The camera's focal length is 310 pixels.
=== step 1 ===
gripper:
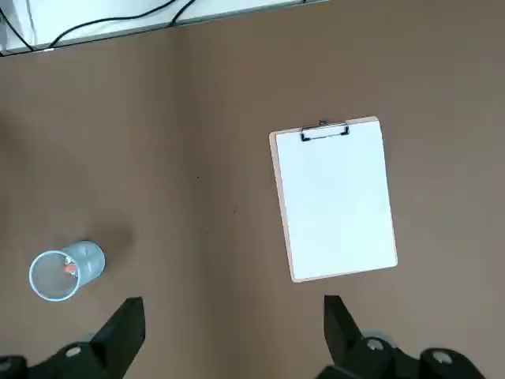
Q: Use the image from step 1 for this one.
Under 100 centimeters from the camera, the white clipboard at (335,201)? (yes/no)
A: yes
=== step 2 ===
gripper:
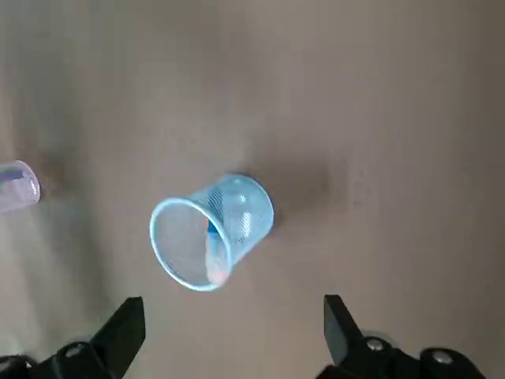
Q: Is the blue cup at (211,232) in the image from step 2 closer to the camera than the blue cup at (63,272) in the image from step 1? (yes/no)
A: yes
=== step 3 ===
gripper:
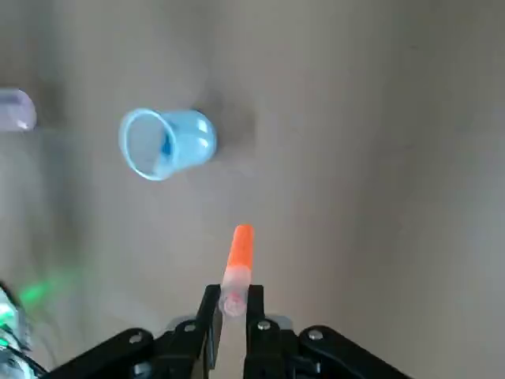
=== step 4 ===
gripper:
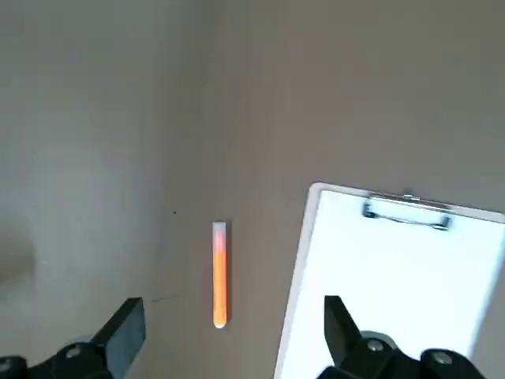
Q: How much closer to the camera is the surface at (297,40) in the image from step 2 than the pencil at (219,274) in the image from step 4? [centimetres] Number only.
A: 10
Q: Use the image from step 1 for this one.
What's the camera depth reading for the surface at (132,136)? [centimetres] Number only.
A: 62
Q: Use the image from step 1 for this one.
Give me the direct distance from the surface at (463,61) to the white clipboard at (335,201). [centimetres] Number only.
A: 38
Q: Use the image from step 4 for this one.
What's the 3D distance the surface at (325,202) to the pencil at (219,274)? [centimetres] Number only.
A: 16
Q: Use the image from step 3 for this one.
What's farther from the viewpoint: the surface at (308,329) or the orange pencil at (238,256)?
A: orange pencil at (238,256)
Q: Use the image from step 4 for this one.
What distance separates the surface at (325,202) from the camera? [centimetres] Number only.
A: 36
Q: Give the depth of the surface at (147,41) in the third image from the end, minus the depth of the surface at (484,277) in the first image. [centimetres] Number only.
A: -28
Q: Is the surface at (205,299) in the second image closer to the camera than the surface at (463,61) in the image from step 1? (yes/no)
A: yes
